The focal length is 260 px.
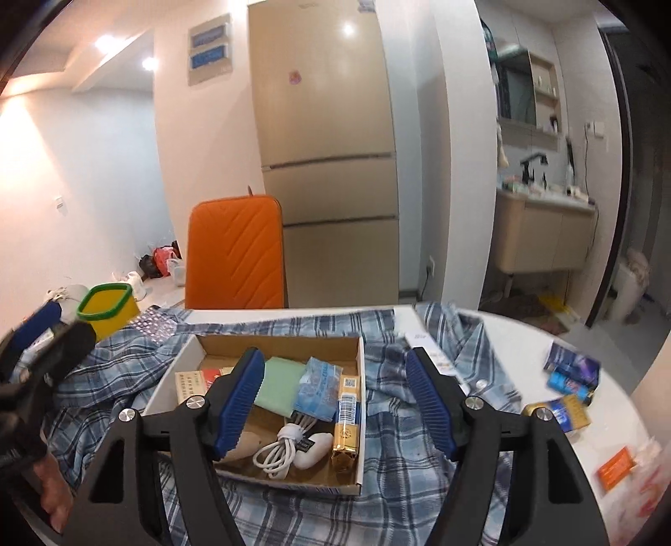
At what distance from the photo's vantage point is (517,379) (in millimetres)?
257

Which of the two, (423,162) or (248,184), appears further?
(248,184)

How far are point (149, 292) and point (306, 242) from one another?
7.125ft

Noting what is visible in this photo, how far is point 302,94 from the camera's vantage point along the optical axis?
758 mm

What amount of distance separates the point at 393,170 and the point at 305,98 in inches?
16.98

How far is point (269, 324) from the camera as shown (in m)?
0.410

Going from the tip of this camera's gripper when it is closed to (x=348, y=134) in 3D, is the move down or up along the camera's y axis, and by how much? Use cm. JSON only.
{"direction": "up", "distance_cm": 57.9}

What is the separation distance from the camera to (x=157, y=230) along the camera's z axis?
2.688 m

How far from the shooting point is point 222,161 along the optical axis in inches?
52.95

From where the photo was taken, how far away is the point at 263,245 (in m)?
0.573

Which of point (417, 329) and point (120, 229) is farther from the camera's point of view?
point (120, 229)

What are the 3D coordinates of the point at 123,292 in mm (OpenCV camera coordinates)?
(-431, 20, 394)

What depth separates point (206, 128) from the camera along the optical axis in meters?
1.233

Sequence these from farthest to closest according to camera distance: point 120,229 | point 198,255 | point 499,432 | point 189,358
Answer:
point 120,229 > point 198,255 > point 189,358 > point 499,432

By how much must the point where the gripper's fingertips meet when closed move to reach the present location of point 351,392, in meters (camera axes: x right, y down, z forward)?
(0.013, 0.063, 0.091)

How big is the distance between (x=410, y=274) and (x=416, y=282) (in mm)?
74

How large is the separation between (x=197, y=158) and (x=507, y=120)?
194.0 cm

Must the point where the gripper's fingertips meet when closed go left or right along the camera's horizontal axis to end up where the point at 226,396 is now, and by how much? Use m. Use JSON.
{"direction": "left", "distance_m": 0.038}

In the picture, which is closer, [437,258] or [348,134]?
[348,134]

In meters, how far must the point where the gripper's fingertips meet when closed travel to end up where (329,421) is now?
0.146

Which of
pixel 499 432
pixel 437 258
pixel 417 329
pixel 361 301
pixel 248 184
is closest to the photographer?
pixel 499 432

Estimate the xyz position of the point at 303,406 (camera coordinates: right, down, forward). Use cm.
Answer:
(-3.1, 11.9, 22.8)

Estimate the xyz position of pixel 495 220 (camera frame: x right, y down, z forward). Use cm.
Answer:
(82.2, -32.3, 111.9)

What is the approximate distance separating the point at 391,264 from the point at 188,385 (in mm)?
945

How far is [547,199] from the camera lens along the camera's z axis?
2.989 feet

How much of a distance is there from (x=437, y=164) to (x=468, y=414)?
1.272 m

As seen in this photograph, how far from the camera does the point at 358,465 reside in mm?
168
